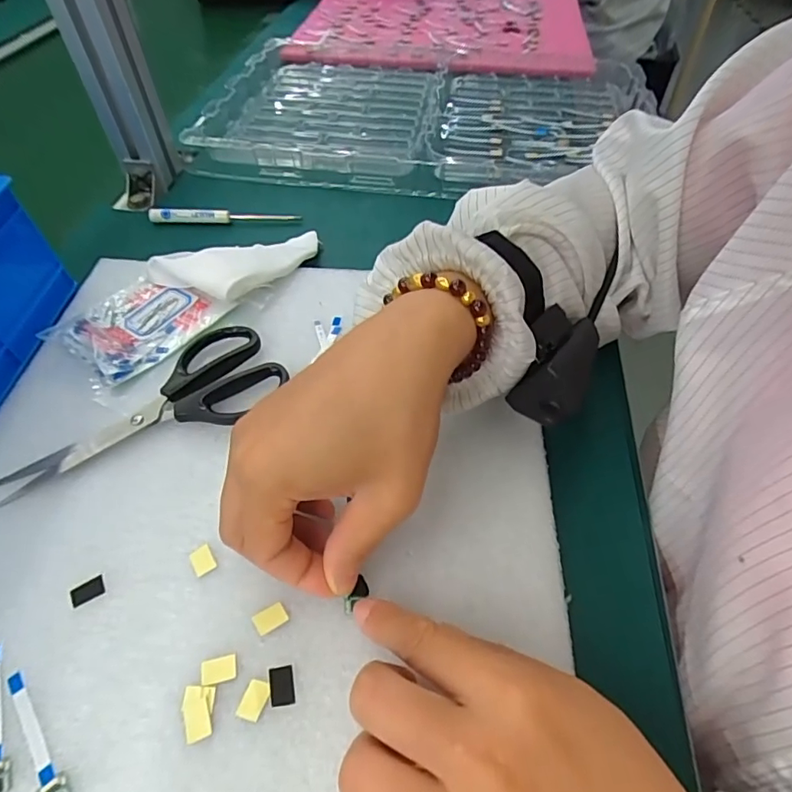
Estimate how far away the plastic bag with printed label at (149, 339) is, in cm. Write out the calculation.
Endpoints: (101, 401), (236, 304)
Real size: about 11.4 cm
Size in the image = sqrt((236 - 101)^2 + (401 - 304)^2) = 166 px
Focal length: about 510 px
Depth = focal length * real size / size in the image = 510 * 11.4 / 166 = 35.0 cm
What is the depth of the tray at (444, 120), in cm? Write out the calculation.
Endpoints: (181, 143), (653, 99)
Real size: about 53.8 cm
Size in the image = sqrt((653 - 181)^2 + (143 - 99)^2) = 474 px
Depth = focal length * real size / size in the image = 510 * 53.8 / 474 = 57.9 cm
